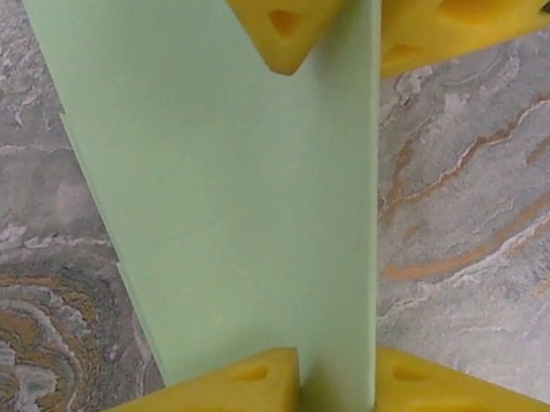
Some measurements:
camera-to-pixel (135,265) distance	11.1 centimeters
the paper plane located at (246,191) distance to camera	11.1 centimeters
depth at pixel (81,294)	11.2 centimeters
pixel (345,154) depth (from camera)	8.2 centimeters
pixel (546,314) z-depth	10.0 centimeters
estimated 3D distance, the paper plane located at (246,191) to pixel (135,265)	2.7 centimeters
